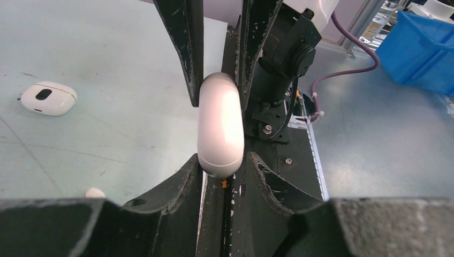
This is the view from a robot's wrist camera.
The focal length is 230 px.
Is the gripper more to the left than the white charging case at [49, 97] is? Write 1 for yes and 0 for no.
0
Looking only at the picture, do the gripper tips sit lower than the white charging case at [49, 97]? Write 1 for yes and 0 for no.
1
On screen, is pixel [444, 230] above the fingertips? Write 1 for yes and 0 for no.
0
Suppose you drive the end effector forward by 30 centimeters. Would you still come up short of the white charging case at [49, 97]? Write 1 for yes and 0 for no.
0
